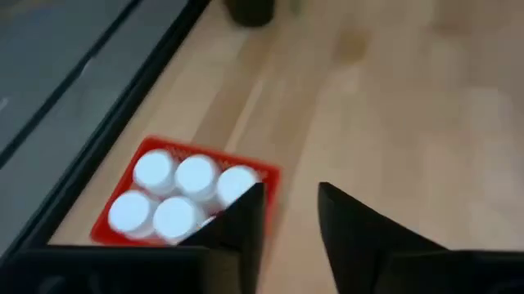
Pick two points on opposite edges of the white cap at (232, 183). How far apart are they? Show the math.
Actual size ≈ 3.6 cm
Edges: (218, 196), (250, 168)
Size in the image = √((250 − 218)² + (196 − 168)²) = 43 px
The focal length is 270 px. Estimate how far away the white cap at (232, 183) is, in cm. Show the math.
Depth = focal length × actual size ÷ size in the image = 270 × 3.6 ÷ 43 = 22.6 cm
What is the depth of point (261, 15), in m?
0.414
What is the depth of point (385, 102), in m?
0.348
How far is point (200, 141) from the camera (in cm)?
33.4
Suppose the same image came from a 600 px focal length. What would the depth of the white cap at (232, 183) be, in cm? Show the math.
Depth = focal length × actual size ÷ size in the image = 600 × 3.6 ÷ 43 = 50.2 cm
